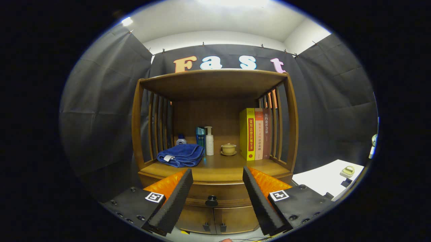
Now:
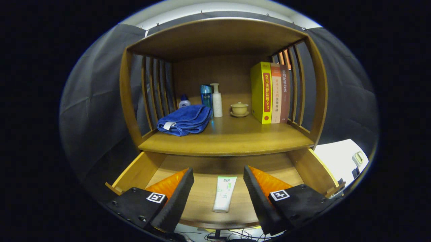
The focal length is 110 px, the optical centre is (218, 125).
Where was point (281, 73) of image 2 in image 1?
[264, 117]
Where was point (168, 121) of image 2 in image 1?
[168, 154]
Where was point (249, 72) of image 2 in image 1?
[238, 116]
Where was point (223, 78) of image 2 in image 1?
[215, 121]
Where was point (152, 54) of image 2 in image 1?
[158, 92]
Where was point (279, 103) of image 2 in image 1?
[261, 143]
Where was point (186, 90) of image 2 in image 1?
[183, 129]
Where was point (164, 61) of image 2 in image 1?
[167, 99]
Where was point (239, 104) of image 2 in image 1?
[228, 145]
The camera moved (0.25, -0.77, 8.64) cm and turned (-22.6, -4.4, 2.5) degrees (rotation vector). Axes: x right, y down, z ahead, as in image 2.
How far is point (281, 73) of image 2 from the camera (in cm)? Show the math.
In image 1: (264, 117)
Lens distortion: too large to triangulate
Depth by eye: about 31.8 cm
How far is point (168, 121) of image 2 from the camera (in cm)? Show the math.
In image 1: (168, 154)
Lens distortion: too large to triangulate
Depth by eye: about 35.5 cm
